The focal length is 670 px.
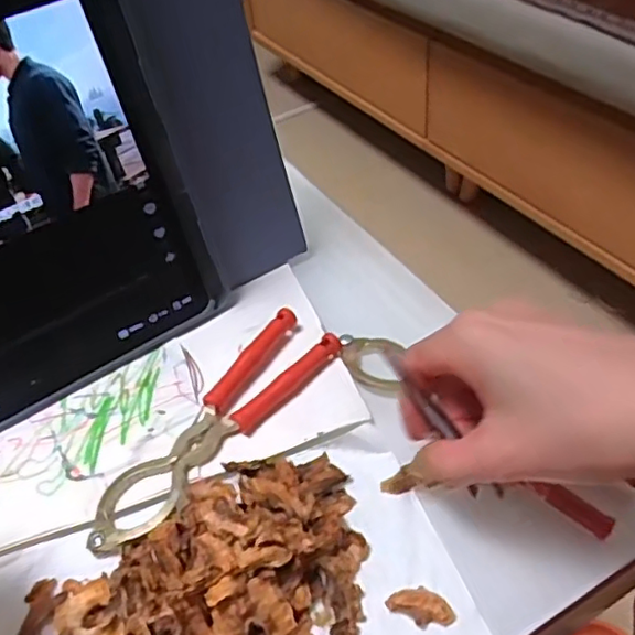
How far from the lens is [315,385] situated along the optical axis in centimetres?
36.7

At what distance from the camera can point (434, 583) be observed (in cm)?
28.3

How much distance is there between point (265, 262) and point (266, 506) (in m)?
0.181

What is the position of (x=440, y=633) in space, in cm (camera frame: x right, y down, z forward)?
(4.9, 12.7, 26.8)

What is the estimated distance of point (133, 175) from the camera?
35.1 centimetres

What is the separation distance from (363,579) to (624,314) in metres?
0.918

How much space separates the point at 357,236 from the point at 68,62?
0.223 m

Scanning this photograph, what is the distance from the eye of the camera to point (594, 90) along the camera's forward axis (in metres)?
0.850

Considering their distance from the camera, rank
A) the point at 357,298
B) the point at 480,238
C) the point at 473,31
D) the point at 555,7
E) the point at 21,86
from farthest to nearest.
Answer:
the point at 480,238 > the point at 473,31 > the point at 555,7 > the point at 357,298 > the point at 21,86

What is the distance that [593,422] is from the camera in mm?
228

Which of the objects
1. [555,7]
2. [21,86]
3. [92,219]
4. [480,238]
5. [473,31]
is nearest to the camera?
[21,86]

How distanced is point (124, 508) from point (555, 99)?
2.784 ft

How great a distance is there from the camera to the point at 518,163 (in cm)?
106.6

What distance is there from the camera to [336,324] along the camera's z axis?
1.331 feet

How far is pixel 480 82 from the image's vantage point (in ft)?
3.437

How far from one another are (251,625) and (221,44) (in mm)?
285

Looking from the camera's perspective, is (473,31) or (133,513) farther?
(473,31)

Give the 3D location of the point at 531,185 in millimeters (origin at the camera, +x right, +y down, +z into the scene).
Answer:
(341, -209, 1062)

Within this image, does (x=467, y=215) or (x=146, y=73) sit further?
(x=467, y=215)

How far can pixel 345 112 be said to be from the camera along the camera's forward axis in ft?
5.401

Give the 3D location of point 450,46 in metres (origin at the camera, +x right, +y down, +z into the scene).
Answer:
(0.209, -0.426, 1.052)

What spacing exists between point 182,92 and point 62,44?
0.206ft

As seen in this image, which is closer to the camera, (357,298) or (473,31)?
(357,298)
